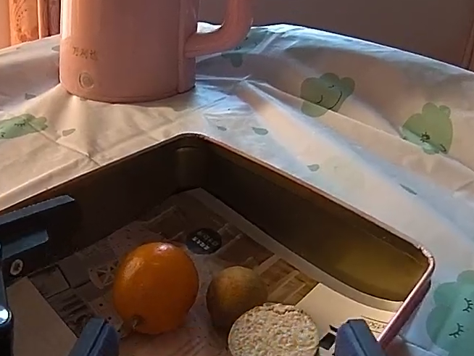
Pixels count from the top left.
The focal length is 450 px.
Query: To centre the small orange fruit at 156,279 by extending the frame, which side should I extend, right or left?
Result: left
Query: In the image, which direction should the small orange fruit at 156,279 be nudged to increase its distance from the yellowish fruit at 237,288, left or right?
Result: left
